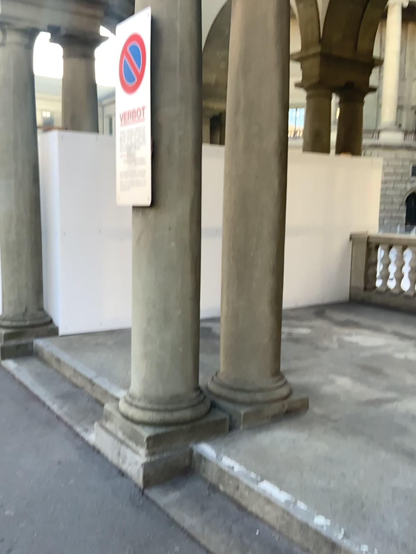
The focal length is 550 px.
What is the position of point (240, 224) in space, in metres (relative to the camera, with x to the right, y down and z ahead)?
(0.21, -0.34, 3.57)

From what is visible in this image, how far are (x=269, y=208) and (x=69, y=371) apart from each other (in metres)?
2.24

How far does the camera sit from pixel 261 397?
353cm

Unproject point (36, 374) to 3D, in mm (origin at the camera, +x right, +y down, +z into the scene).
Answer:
(-1516, 859, 4854)

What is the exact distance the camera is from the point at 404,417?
3504 millimetres

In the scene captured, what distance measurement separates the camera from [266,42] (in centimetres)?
338

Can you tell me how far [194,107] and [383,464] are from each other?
85.9 inches

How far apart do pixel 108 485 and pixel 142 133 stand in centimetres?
195

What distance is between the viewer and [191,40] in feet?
10.1

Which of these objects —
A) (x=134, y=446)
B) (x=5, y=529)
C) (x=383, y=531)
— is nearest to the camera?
(x=383, y=531)

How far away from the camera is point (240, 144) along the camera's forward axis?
11.4 ft

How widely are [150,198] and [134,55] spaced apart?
0.80m

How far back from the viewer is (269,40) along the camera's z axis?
3.38 m

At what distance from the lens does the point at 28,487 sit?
9.68 ft

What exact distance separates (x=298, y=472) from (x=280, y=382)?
3.07 ft

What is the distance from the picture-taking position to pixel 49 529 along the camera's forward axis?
2577 mm

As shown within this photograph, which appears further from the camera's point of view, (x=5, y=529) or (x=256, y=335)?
(x=256, y=335)

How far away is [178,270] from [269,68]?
1.37 meters

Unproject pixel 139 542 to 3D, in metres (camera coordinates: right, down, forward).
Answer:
(-0.31, 1.19, 2.47)

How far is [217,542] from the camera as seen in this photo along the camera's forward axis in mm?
2480

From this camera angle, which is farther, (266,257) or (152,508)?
(266,257)

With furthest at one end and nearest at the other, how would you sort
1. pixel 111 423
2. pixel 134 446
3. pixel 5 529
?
pixel 111 423 → pixel 134 446 → pixel 5 529

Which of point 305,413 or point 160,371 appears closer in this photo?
point 160,371
